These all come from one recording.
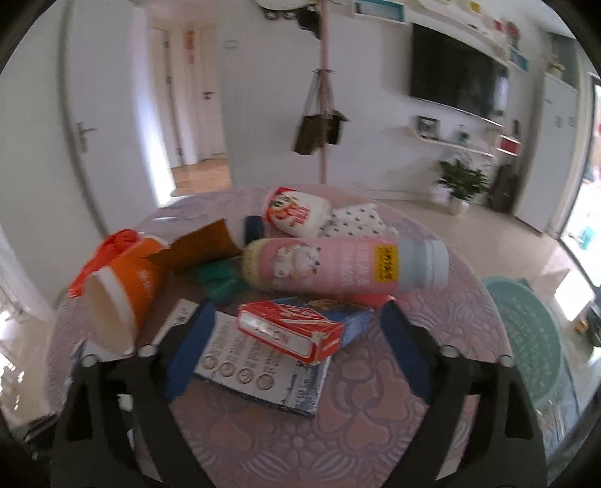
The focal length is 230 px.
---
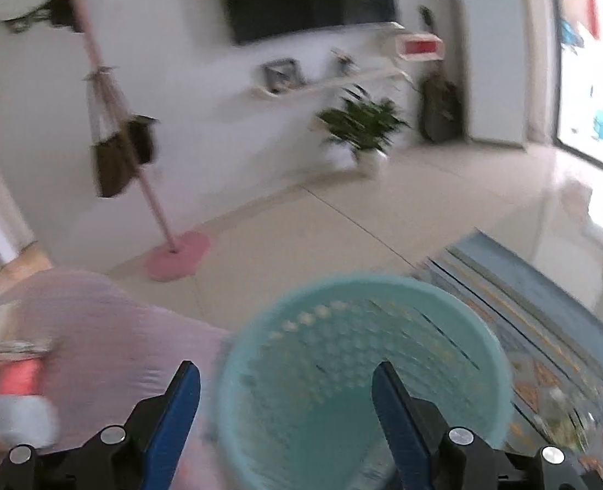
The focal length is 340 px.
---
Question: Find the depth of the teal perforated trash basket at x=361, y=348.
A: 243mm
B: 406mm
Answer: B

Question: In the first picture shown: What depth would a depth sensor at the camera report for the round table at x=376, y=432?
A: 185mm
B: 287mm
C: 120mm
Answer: C

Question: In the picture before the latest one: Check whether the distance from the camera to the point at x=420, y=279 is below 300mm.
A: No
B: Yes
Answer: B

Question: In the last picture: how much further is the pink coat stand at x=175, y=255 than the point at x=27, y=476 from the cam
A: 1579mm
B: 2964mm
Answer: A

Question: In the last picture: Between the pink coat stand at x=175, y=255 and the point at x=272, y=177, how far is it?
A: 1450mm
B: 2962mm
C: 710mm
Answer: C

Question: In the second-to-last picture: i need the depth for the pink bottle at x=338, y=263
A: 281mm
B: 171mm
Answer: B

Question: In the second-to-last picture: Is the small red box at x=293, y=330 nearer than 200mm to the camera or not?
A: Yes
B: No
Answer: A

